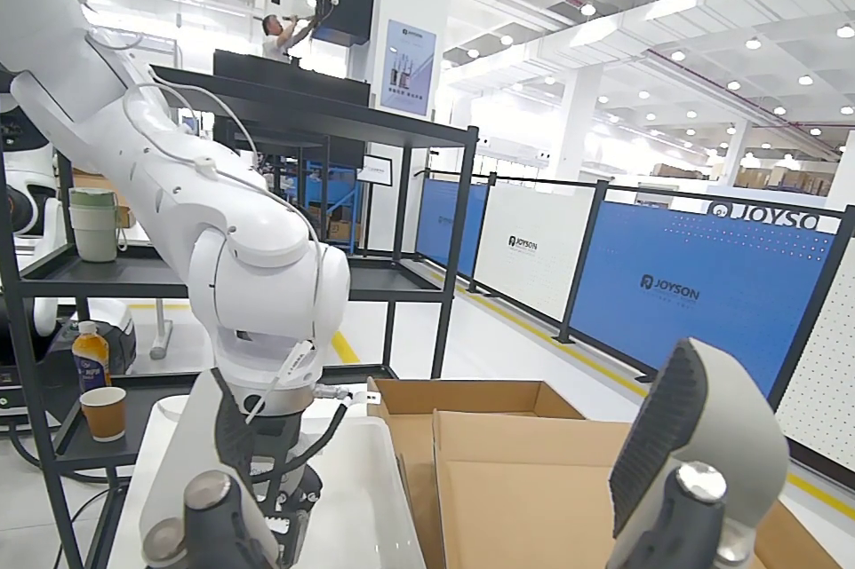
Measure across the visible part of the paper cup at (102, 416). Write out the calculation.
Real size ≈ 10.9 cm
Edges: (102, 387), (102, 441)
Size in the image = 441 - 387 = 54 px
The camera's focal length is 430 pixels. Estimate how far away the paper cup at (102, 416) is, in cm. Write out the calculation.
Depth = focal length × real size / size in the image = 430 × 10.9 / 54 = 86.8 cm
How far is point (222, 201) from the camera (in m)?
0.307
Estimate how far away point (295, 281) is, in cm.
32.1
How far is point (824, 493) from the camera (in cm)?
147.1
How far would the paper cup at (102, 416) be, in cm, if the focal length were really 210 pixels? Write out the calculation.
Depth = focal length × real size / size in the image = 210 × 10.9 / 54 = 42.4 cm
